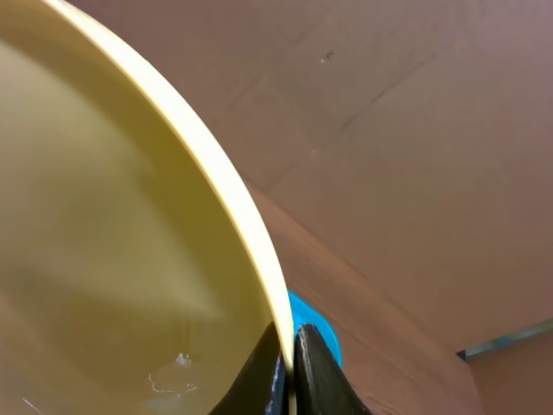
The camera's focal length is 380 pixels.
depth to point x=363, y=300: 71.2 centimeters
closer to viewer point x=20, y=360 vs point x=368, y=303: Point x=20, y=360
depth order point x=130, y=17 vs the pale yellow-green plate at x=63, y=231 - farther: Point x=130, y=17
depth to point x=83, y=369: 14.4 centimeters
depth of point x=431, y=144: 59.0 centimeters
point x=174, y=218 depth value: 10.8 centimeters
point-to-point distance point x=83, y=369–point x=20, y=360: 3.1 centimeters
